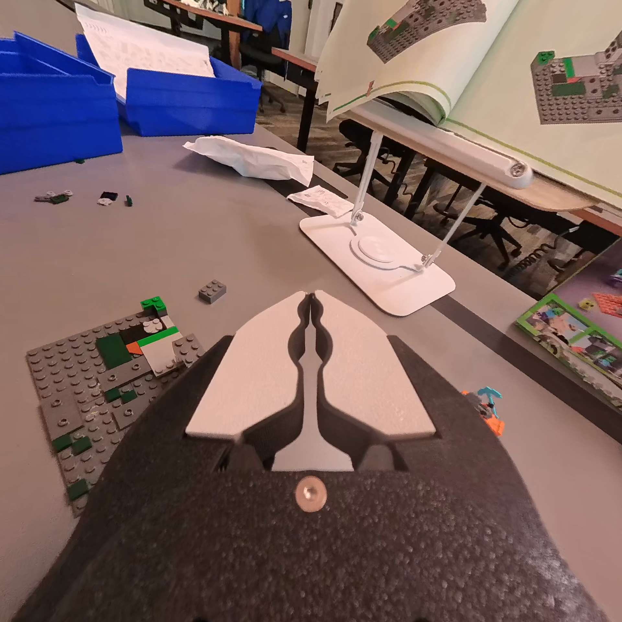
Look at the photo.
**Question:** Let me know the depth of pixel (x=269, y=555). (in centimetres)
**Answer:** 4.2

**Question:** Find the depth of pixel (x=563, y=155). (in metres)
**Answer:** 0.224

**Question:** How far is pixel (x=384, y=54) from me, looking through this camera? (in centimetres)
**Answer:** 24.2

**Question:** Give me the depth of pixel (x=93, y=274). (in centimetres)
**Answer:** 26.3

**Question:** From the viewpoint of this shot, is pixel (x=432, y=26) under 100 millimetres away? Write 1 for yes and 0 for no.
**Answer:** 0

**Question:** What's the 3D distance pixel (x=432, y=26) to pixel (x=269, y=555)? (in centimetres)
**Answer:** 34.7

